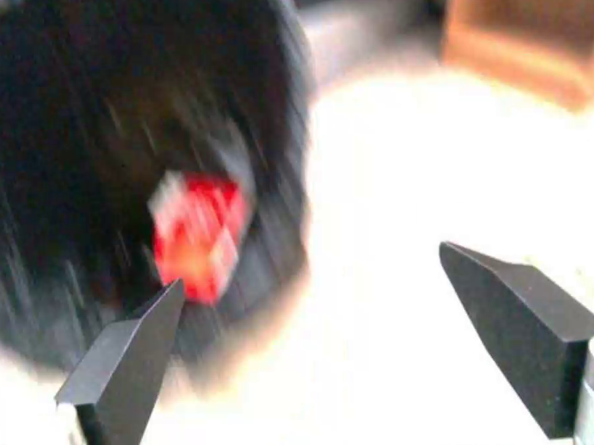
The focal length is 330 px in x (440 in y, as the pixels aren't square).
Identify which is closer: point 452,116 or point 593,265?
point 593,265

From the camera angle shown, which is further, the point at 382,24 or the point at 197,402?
the point at 382,24

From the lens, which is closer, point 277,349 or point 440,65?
point 277,349

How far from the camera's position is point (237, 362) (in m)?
0.47

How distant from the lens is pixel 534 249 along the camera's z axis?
553 mm

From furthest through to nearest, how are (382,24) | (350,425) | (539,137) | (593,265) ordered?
(382,24), (539,137), (593,265), (350,425)

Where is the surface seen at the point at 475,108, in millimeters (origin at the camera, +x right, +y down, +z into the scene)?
(488, -233, 883)

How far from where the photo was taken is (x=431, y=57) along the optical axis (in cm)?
106.3

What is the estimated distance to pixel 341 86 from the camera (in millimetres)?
970

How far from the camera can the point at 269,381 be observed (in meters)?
0.45

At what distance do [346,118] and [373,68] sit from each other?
230 millimetres

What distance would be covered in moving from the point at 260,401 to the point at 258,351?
6.0cm

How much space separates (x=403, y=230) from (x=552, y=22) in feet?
2.44

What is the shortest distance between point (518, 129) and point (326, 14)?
0.52m

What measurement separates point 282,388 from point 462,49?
91.6 centimetres

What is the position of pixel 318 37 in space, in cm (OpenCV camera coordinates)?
(5.5, -35.9, 82.9)

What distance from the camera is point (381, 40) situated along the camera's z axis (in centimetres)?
100.0

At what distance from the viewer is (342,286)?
21.34 inches

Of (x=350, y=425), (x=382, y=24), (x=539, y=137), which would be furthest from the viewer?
(x=382, y=24)

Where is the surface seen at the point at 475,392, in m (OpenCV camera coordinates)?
(0.226, 0.161, 0.413)

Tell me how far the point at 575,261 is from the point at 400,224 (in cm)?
27.3

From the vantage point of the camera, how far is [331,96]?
3.168ft

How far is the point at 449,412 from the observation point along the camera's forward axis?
40.1 cm
